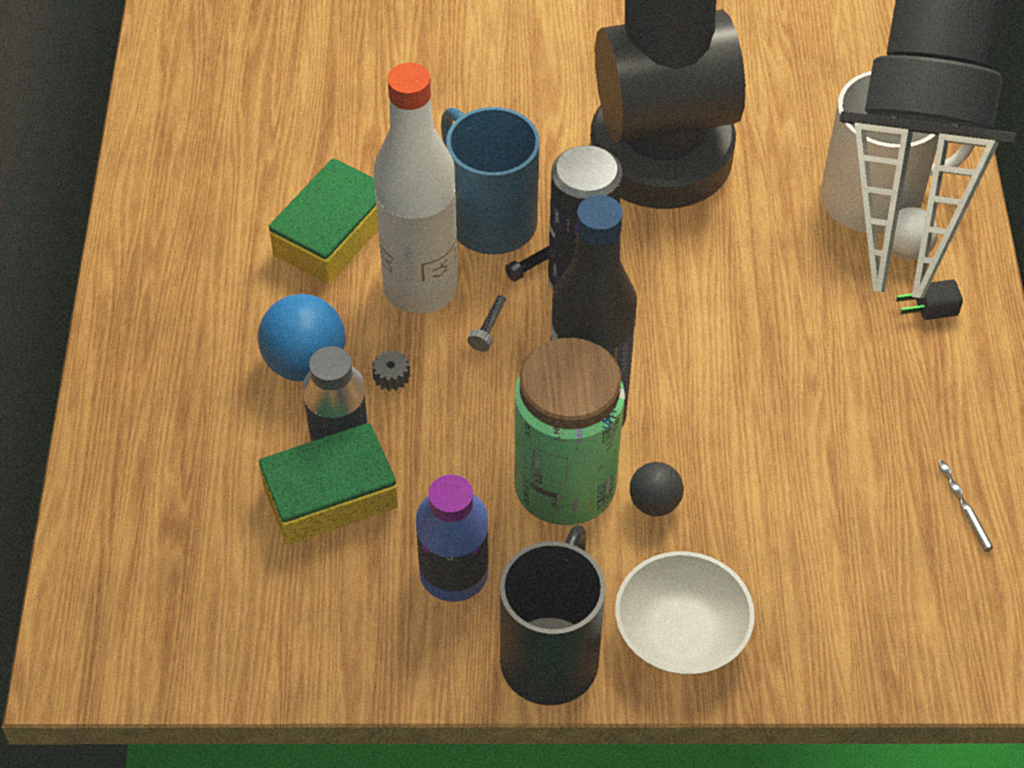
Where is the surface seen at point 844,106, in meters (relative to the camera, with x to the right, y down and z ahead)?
(0.267, -0.223, 1.520)

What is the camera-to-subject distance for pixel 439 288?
148.0 cm

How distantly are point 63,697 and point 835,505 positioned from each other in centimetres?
56.9

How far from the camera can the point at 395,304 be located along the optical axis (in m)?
1.500

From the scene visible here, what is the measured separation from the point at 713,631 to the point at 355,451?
288 mm

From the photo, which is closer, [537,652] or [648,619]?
[537,652]

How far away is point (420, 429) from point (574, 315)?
0.185 meters

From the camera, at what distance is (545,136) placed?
1.611 m

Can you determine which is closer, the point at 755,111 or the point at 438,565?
the point at 438,565

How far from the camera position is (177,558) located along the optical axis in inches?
53.78

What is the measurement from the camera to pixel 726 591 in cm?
133.3

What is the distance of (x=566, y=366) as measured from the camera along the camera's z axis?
4.255ft

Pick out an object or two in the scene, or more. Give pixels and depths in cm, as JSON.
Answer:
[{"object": "sponge", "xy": [328, 483], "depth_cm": 136.0}, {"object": "bolt", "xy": [482, 334], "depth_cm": 146.3}]

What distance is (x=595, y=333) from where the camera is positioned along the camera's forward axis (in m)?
1.314

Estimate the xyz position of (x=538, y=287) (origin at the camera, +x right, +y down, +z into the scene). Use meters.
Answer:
(0.021, -0.077, 1.514)

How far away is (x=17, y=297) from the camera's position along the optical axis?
5.177 ft

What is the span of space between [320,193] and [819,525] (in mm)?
478

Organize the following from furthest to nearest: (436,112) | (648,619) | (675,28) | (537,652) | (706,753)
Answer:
(706,753) → (436,112) → (675,28) → (648,619) → (537,652)
